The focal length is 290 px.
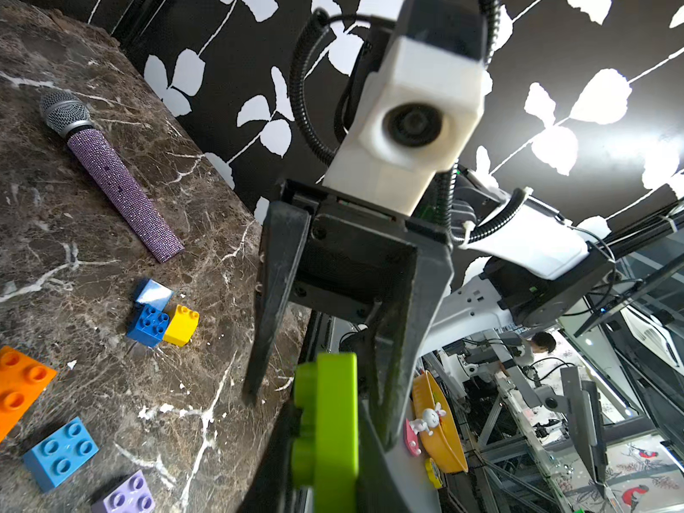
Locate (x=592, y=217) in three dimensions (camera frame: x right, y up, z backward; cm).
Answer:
(54.1, 8.0, -67.7)

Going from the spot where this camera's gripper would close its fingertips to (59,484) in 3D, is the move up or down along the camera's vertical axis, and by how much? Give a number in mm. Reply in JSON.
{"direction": "down", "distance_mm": 117}

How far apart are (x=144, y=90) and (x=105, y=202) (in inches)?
13.29

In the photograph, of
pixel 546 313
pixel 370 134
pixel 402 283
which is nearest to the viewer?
pixel 370 134

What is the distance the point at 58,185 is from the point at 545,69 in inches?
32.23

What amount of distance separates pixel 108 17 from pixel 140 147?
32.3 centimetres

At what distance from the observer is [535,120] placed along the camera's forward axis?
616 mm

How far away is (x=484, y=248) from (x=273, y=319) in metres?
0.259

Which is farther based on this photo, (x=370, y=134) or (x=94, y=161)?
(x=94, y=161)

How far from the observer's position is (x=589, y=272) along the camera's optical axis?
1.156 ft

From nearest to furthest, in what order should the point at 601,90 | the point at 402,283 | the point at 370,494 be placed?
the point at 370,494 → the point at 402,283 → the point at 601,90

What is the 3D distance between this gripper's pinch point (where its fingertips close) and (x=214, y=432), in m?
0.315

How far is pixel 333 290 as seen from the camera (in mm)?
176

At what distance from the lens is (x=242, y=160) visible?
70.1 cm

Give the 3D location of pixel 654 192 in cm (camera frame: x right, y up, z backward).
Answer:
(63.4, 12.3, -64.6)

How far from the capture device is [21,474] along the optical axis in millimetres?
192

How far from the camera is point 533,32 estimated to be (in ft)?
1.847

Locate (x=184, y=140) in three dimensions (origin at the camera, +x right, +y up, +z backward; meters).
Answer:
(-0.340, 0.233, -0.582)

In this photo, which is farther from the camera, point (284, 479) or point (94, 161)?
point (94, 161)

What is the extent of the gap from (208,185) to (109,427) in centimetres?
44.5

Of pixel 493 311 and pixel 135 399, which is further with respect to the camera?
pixel 493 311

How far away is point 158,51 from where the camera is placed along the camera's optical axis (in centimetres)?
61.7

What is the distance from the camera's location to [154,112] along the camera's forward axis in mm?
544

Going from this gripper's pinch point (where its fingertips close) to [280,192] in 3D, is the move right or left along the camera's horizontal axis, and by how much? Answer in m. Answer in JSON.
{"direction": "left", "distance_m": 0.026}

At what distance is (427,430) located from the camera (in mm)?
781

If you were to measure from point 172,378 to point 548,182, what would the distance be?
77.4cm

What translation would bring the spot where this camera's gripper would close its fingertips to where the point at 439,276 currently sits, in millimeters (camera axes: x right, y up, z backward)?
(54, 39, -46)
